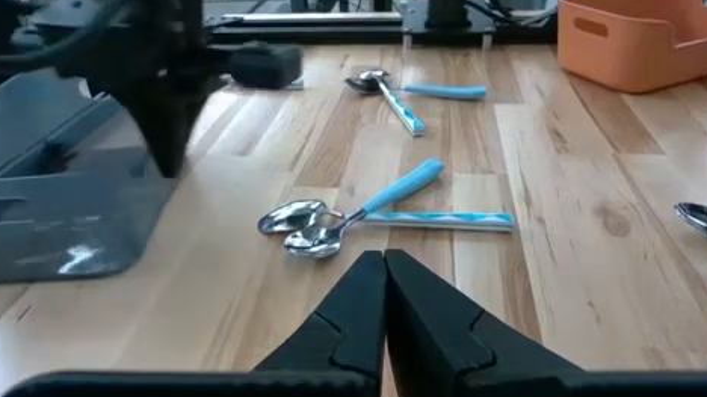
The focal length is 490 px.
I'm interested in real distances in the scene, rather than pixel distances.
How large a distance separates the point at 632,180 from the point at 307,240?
0.835 ft

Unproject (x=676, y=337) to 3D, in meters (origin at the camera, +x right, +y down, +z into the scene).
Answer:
(0.167, 0.072, 0.256)

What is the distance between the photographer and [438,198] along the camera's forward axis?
0.37 m

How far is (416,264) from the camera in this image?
96 mm

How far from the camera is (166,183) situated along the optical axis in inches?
15.09

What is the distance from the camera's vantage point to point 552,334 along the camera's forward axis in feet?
0.86

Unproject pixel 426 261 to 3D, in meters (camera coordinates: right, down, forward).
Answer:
(0.046, 0.040, 0.313)

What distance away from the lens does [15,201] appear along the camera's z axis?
26.4 cm

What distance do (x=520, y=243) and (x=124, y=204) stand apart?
255 millimetres

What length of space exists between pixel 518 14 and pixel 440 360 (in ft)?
2.52

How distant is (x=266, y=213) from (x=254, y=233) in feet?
0.08

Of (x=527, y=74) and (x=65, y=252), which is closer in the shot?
(x=65, y=252)

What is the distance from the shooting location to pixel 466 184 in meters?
0.39

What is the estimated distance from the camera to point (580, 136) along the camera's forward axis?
1.446ft

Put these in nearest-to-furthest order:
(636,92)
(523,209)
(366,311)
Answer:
(366,311)
(523,209)
(636,92)

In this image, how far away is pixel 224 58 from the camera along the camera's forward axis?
28.5 centimetres

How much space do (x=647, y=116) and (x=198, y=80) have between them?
0.41m

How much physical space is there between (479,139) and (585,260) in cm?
16.8

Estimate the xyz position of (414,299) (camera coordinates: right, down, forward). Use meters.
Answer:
(0.010, 0.016, 0.081)

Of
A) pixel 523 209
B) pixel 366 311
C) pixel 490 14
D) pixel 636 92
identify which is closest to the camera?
pixel 366 311

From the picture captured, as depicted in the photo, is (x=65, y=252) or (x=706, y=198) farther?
(x=706, y=198)

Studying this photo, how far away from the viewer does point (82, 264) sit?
0.30 meters

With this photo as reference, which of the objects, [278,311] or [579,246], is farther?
[579,246]
